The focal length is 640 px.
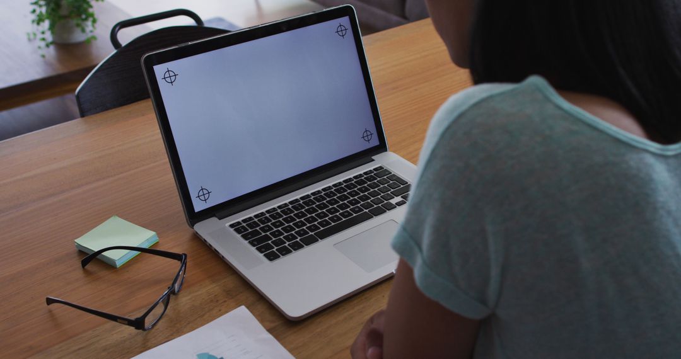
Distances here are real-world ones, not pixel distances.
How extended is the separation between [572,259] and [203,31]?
4.37ft

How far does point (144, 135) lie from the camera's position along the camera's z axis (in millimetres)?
1296

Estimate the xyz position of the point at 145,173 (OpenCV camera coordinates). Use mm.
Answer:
(-353, -11, 1170)

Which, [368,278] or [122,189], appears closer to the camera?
[368,278]

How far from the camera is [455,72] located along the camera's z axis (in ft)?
4.86

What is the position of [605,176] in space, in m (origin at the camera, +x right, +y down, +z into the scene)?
(0.19, 0.00, 0.47)

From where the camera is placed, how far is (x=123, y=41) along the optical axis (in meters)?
2.48

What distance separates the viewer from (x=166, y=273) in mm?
920

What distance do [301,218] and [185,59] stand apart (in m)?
0.30

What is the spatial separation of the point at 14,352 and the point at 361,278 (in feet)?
1.46

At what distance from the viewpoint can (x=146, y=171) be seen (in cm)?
117

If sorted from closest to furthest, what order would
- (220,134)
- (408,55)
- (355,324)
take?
(355,324)
(220,134)
(408,55)

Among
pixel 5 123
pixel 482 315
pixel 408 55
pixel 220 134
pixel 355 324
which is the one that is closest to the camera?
pixel 482 315

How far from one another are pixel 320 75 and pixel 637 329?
2.31 ft

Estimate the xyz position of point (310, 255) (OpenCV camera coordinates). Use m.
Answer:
(-0.04, 0.11, 0.91)

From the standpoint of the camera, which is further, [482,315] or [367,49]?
[367,49]

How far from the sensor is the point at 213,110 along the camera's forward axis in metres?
1.01

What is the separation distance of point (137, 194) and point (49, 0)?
71.8 inches

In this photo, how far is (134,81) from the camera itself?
154cm

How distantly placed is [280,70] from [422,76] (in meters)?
0.51

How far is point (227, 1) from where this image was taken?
4758 millimetres

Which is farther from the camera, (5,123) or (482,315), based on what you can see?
(5,123)

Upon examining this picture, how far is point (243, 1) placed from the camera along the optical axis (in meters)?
4.75
